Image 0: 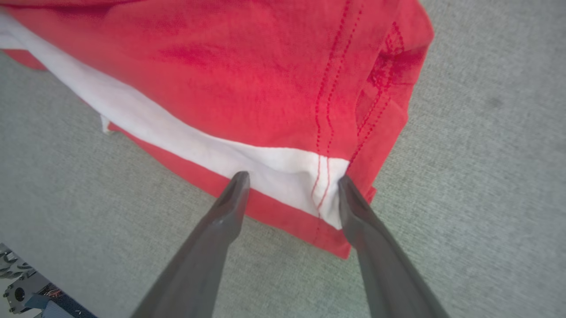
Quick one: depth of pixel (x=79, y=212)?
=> The image puts pixel (x=79, y=212) at a depth of 129 mm.
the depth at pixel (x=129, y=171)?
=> The distance from the camera to pixel (x=129, y=171) comes out to 121 mm.
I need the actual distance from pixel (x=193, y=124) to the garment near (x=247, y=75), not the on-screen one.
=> A string stretched from pixel (x=193, y=124) to the garment near (x=247, y=75) would measure 37 mm.
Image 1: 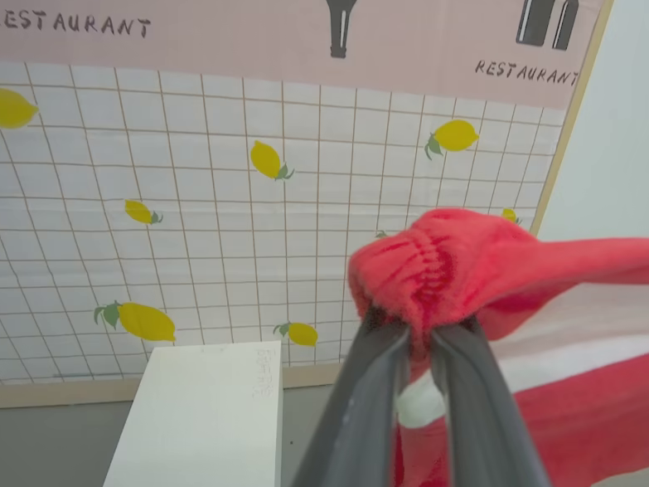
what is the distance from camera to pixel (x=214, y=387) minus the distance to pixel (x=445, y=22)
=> Compared with pixel (x=445, y=22), pixel (x=214, y=387) is farther from the lens by 193 mm.
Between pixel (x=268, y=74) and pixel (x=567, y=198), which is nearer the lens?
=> Between pixel (x=567, y=198) and pixel (x=268, y=74), the one more in the foreground is pixel (x=268, y=74).
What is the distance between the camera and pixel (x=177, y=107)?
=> From where the picture was taken, pixel (x=177, y=107) is about 560 mm away.
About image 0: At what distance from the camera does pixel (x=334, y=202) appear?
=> The camera depth at pixel (x=334, y=202) is 99 mm.
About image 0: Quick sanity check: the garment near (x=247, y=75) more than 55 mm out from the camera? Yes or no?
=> Yes
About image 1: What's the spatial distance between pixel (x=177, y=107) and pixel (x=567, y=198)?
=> The straight-line distance between pixel (x=177, y=107) and pixel (x=567, y=198) is 808 mm.
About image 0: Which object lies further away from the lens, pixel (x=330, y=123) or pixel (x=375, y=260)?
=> Between pixel (x=330, y=123) and pixel (x=375, y=260), the more distant from the lens is pixel (x=330, y=123).
